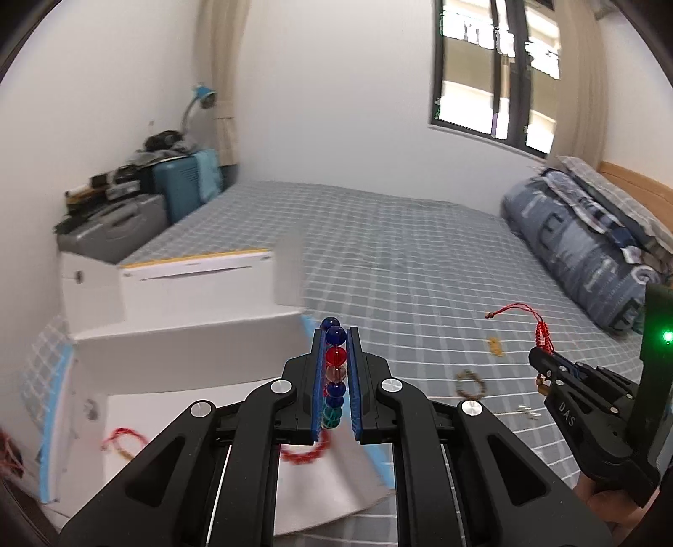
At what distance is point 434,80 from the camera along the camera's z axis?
35.49 inches

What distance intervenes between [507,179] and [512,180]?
0.126 feet

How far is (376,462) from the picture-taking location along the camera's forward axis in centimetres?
16.7

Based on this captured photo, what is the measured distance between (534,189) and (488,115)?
47.4 cm

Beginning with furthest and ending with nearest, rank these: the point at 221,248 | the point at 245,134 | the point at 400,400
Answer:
the point at 245,134, the point at 221,248, the point at 400,400

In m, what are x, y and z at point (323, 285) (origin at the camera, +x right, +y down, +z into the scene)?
(-0.027, 0.022, 0.606)

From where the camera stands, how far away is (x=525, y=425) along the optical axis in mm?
275

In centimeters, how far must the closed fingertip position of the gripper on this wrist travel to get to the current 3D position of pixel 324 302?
41.8

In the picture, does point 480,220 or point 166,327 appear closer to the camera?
point 166,327

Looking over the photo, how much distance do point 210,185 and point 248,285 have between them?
2.761ft

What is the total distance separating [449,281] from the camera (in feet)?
2.240

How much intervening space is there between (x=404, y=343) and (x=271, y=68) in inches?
53.08

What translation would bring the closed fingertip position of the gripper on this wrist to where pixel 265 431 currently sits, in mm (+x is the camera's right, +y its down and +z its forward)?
(-17, 5, -75)

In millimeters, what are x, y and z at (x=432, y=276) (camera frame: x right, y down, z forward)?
(276, -1, 699)

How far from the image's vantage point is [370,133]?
3.558ft

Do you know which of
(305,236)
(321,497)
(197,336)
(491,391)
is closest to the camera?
(321,497)

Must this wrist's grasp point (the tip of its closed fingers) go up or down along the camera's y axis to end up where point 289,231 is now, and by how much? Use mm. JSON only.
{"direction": "up", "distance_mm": 190}

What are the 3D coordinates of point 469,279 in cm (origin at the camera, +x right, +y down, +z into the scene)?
(40.1, 0.9, 69.9)

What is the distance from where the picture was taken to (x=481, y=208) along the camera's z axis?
1.158 metres

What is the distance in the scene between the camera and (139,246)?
73.6 cm

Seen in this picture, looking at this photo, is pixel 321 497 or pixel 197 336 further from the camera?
pixel 197 336

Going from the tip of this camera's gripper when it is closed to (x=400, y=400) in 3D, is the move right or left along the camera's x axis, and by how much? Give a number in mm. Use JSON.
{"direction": "right", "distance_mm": 20}

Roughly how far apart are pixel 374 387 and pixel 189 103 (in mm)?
1577

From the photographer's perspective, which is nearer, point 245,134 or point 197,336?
point 197,336

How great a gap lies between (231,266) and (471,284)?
638 mm

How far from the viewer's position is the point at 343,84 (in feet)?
3.206

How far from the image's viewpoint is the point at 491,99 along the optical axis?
941 mm
